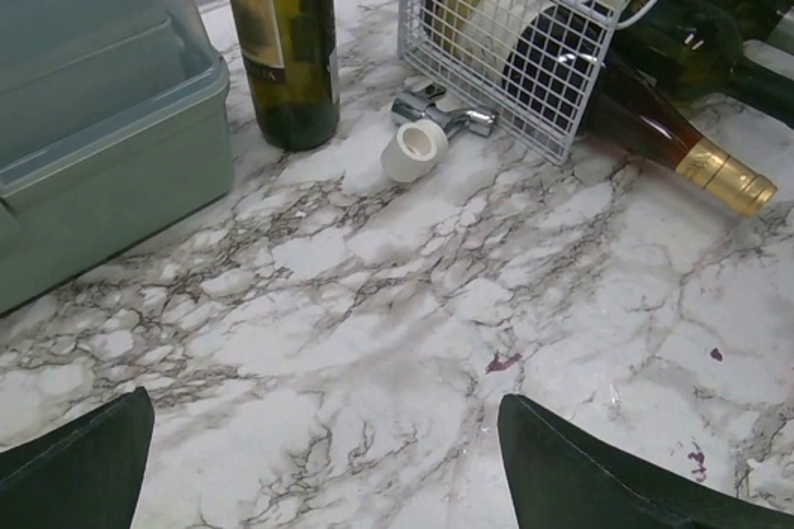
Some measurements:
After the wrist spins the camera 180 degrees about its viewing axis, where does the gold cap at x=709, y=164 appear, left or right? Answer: Left.
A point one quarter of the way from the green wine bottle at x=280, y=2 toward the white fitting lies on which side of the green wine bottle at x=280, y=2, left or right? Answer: Right.
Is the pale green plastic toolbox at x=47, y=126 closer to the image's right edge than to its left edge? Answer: No.
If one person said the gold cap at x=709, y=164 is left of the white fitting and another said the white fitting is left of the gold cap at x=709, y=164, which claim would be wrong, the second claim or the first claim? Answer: The first claim.
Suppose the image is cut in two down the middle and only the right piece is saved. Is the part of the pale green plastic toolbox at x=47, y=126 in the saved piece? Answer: No.
